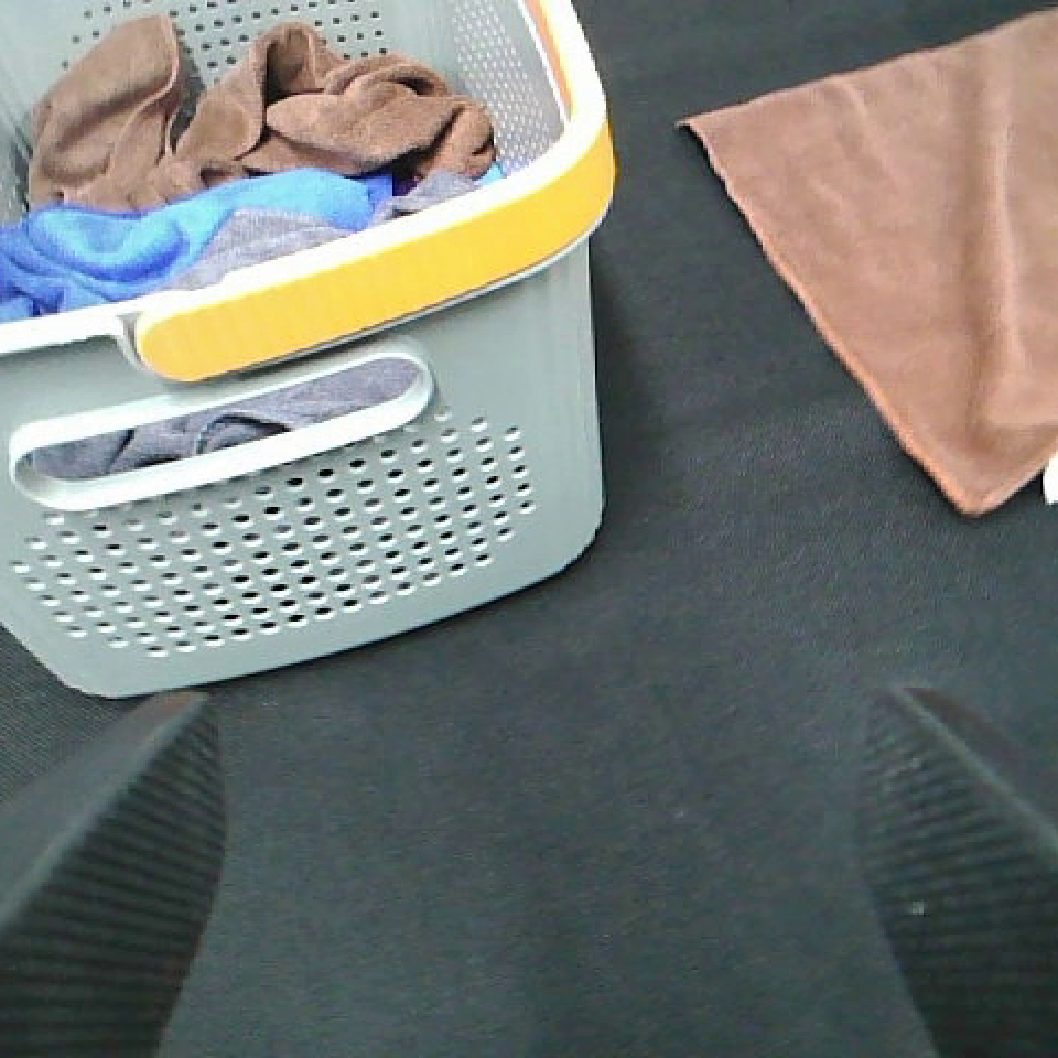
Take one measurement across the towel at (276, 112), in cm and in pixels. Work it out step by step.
True size ~ 22.4 cm
Endpoints: (36, 112), (483, 112)
Size in pixels = 483 - 36 = 447 px
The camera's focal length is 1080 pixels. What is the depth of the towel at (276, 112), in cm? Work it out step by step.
Distance = focal length * true size / size in pixels = 1080 * 22.4 / 447 = 54.1 cm
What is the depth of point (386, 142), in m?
0.54
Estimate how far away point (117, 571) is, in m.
0.36
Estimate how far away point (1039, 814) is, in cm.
8.9
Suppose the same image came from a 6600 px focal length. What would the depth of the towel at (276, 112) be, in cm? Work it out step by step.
Distance = focal length * true size / size in pixels = 6600 * 22.4 / 447 = 330.7 cm
